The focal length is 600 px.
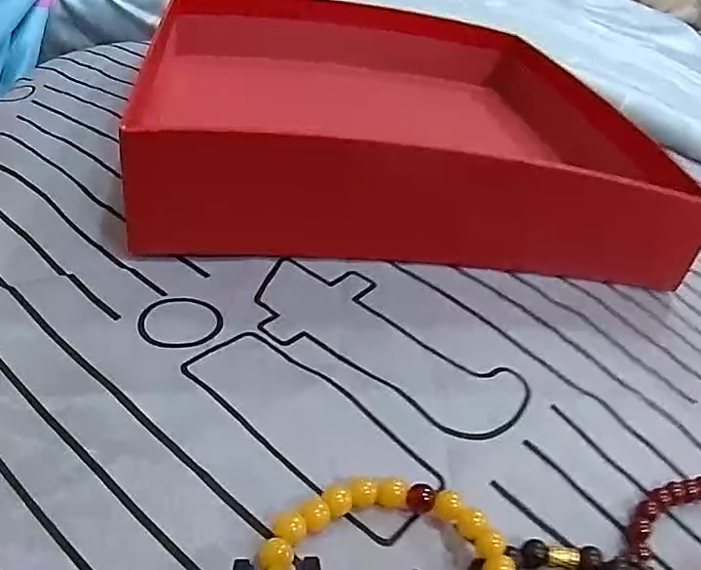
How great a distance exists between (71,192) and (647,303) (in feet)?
0.818

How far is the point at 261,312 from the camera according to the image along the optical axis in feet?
0.623

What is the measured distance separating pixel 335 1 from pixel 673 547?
36.5 centimetres

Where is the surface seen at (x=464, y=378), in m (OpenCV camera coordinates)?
(0.036, 0.028, 0.183)

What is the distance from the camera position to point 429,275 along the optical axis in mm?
222

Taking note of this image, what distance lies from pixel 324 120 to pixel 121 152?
162 mm

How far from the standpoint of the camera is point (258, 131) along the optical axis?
181 millimetres

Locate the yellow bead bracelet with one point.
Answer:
[377,498]

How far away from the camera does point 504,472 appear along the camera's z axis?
158 mm

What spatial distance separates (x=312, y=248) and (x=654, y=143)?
0.189 m

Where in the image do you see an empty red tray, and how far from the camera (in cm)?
[402, 196], 20.5 cm

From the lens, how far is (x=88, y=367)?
15.7 cm

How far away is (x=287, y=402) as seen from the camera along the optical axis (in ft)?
0.531

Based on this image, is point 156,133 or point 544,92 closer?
point 156,133

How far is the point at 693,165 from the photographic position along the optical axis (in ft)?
1.426

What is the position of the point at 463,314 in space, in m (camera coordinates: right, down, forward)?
(0.040, 0.009, 0.208)

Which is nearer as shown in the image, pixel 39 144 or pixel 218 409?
pixel 218 409

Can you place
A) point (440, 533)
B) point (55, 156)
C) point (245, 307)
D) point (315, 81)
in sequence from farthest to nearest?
point (315, 81) > point (55, 156) > point (245, 307) > point (440, 533)

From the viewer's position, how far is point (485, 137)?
0.347 m
